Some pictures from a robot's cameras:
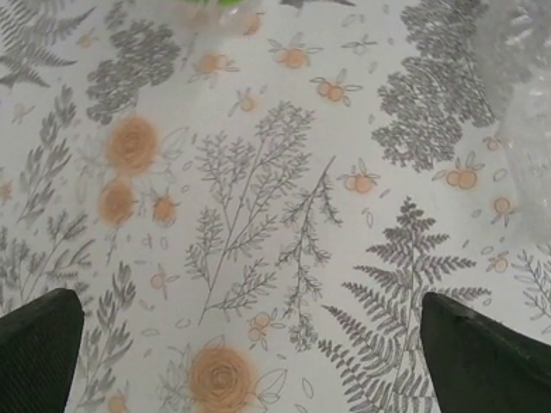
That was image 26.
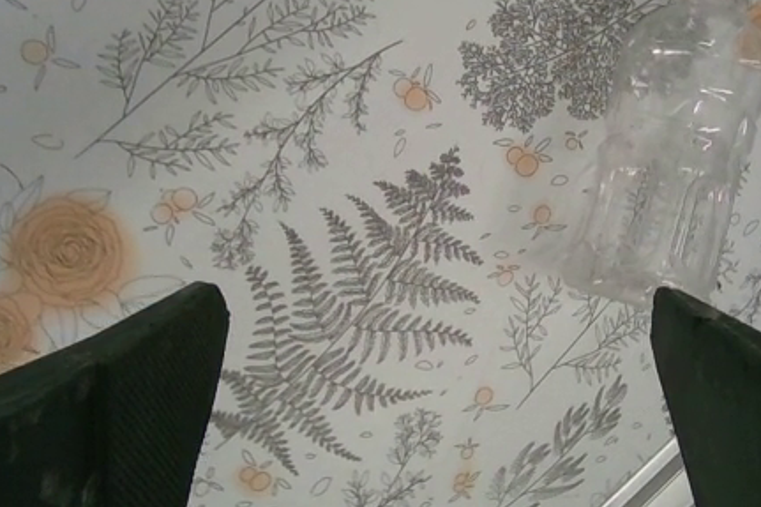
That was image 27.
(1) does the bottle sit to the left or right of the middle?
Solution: right
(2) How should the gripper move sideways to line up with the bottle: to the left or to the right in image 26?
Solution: right
